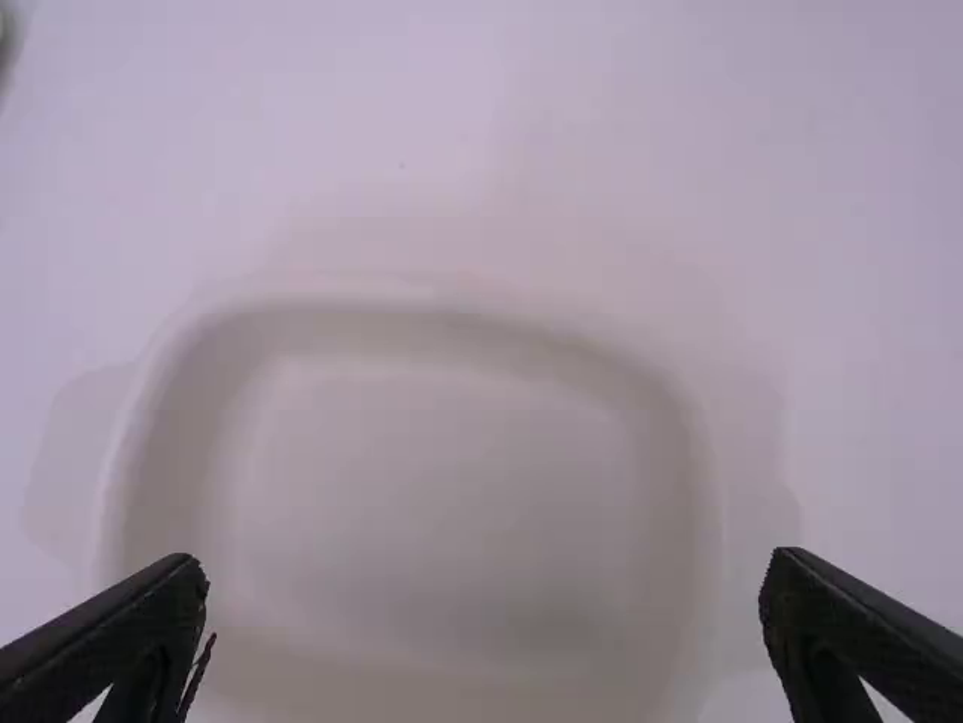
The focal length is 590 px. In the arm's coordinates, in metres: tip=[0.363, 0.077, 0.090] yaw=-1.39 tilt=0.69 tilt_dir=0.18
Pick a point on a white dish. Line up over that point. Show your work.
White dish: at (438, 454)
Going straight down, the gripper lands at: (489, 543)
Gap right in the picture: about -0.018 m
Gap up in the picture: about 0.033 m
Picture right, in the arm's axes = (cos(yaw), sin(yaw)) = (cos(-1.39), sin(-1.39)) = (0.180, -0.984)
Picture up, in the arm's axes = (-sin(yaw), cos(yaw)) = (0.984, 0.180)
Move = gap right * picture right + gap up * picture up = -0.018 * (0.180, -0.984) + 0.033 * (0.984, 0.180) = (0.029, 0.024) m
Target = tip + move = (0.363, 0.077) + (0.029, 0.024) = (0.392, 0.101) m
Length of the move = sqrt(0.029^2 + 0.024^2) = 0.038 m
Lined up before the move (within 0.02 m)? 0.038 >= 0.02, so no
